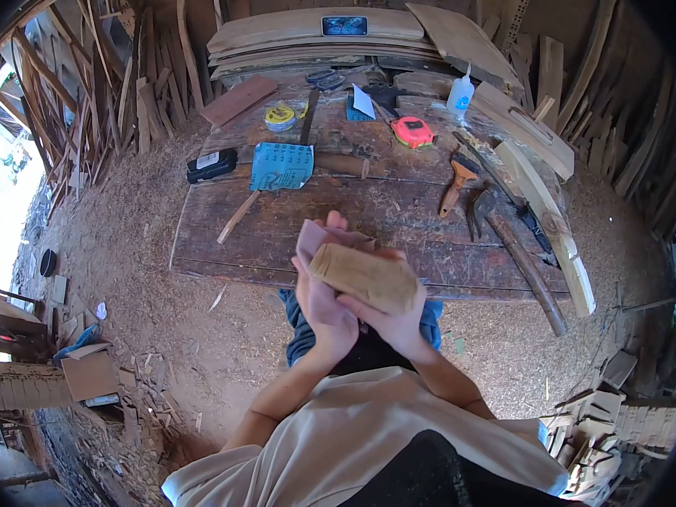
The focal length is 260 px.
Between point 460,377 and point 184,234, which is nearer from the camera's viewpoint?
point 460,377

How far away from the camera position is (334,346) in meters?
0.282

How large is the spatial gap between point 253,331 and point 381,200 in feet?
3.400

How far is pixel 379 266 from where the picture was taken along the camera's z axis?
235mm

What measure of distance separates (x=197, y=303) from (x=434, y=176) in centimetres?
128.0

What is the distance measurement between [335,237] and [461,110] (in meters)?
0.455

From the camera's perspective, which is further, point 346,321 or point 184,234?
point 184,234

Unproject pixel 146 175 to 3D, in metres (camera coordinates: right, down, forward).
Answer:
(-1.401, -0.587, 1.452)

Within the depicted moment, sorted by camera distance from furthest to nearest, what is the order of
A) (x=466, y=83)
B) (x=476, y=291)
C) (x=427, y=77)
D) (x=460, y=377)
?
(x=427, y=77), (x=466, y=83), (x=476, y=291), (x=460, y=377)

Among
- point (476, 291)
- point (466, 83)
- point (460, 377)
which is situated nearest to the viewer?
point (460, 377)

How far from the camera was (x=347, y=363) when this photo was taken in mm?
446

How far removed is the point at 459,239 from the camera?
0.397m

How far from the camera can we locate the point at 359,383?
1.335 feet

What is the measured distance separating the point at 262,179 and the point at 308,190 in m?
0.084

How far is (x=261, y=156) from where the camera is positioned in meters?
0.413

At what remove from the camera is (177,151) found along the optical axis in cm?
148.2

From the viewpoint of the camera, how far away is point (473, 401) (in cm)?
33.2

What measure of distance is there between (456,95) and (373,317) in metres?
0.494

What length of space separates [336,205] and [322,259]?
0.586 ft

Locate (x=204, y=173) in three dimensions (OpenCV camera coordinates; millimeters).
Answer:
(-249, -152, 421)

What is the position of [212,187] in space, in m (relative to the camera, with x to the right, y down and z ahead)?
(-0.229, -0.123, 0.425)

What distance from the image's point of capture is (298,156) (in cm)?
41.1

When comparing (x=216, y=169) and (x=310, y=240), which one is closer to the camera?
(x=310, y=240)
